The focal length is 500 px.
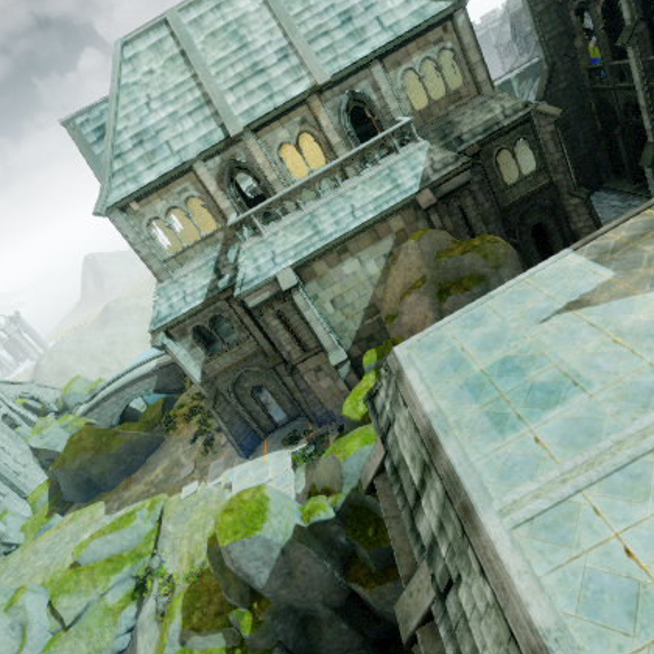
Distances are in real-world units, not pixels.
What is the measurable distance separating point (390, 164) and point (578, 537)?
18.9m

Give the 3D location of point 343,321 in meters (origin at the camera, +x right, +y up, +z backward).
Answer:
(0.91, 0.28, -23.57)

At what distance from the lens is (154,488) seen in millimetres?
31502

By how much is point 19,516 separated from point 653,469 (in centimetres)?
4124

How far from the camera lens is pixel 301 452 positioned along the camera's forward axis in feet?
83.6

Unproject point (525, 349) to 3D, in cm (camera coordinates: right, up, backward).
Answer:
(354, -39, -845)

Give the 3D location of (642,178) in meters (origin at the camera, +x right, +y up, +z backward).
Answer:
(20.53, 9.68, -30.12)

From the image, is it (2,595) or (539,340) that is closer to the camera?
(539,340)

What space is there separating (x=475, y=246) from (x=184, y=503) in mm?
20369

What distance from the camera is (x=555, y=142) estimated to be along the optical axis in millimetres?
22608

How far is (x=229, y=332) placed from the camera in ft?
95.9

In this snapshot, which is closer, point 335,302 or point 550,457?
point 550,457

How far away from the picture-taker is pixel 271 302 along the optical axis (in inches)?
901

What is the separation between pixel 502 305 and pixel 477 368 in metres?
1.91

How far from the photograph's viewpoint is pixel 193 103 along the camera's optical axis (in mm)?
23665

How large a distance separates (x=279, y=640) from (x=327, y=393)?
37.3 ft

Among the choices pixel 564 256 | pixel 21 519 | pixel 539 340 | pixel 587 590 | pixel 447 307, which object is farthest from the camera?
pixel 21 519

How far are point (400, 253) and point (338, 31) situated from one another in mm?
10769

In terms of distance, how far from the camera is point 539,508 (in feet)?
19.2

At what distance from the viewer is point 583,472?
5.93 metres

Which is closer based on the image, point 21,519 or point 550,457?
point 550,457

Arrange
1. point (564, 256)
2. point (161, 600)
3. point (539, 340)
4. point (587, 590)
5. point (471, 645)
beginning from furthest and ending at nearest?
point (161, 600)
point (564, 256)
point (539, 340)
point (471, 645)
point (587, 590)

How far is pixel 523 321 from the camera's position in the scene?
9132mm
